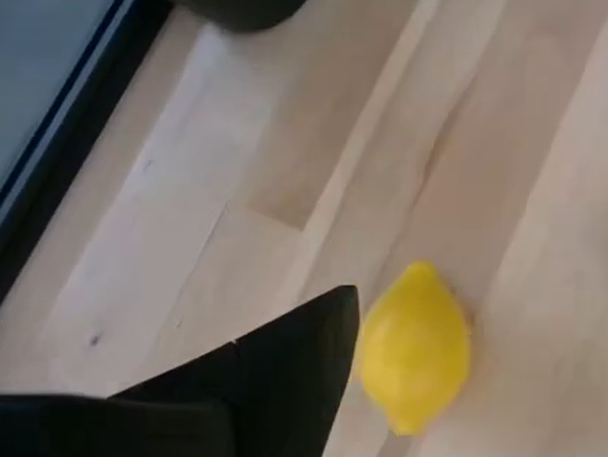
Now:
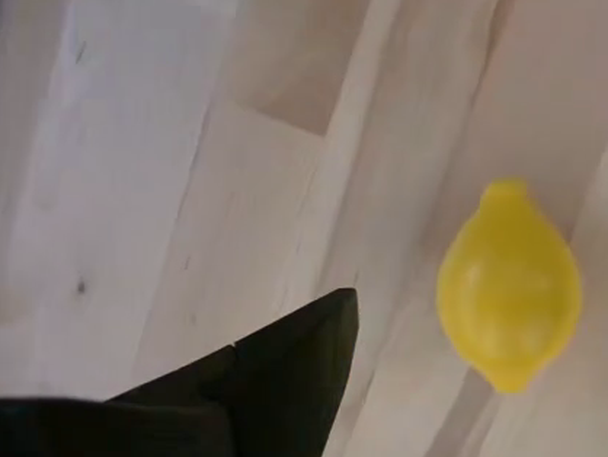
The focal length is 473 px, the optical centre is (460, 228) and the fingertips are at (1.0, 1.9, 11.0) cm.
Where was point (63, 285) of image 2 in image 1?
[81, 339]
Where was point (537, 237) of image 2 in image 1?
[435, 304]
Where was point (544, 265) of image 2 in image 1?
[437, 325]
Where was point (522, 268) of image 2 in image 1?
[420, 324]
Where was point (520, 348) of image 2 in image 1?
[413, 395]
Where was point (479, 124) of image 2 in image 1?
[414, 226]
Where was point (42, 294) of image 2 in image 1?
[65, 345]
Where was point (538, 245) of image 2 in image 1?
[435, 310]
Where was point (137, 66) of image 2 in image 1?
[182, 176]
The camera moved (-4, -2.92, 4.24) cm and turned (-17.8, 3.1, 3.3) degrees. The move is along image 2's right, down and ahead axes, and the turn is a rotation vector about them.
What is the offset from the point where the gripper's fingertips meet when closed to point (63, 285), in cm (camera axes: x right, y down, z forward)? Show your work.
Match in image 1: (81, 339)
Lens distortion: small
Corrected for the turn = (81, 339) rotated by (17.8, -3.1, -3.3) degrees = (53, 214)
Disparity in y = 214 - 285 = -71 px
Pixels from centre = 214 - 228 = -14 px
Depth = (focal length × move down - pixels from centre × move ahead) / disparity = (473 × (-2.92) - (-14) × 4.24) / (-71) = (-1381.16 - (-59.36)) / (-71) = -1321.8 / (-71) = 18.6 cm
Right of the camera ≈ -15.9 cm
Down from the camera ≈ 2.3 cm
From the fingertips = (right, down, depth) - fingertips = (-15.9, 2.3, 18.6) - (1.0, 1.9, 11.0) = (-16.9, 0.4, 7.6) cm
Between the fingers? no
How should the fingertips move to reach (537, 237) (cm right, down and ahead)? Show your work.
Match in image 1: (435, 304)
Lens distortion: small
Corrected for the turn = (435, 304) rotated by (17.8, -3.1, -3.3) degrees = (409, 158)
Disparity in x = 409 - 537 = -128 px
Pixels from centre = 409 - 460 = -51 px
Depth = (focal length × move right - pixels from centre × move ahead) / disparity = (473 × (-4) - (-51) × 4.24) / (-128) = (-1892 - (-216.24)) / (-128) = -1675.76 / (-128) = 13.1 cm
Right of the camera = (x - centre x) × depth / focal length = (537 - 460) × 13.1 / 473 = 2.1 cm
Down from the camera = (y - centre y) × depth / focal length = (237 - 228) × 13.1 / 473 = 0.2 cm
From the fingertips = (right, down, depth) - fingertips = (2.1, 0.2, 13.1) - (1.0, 1.9, 11.0) = (1.1, -1.7, 2.1) cm
Between the fingers? no
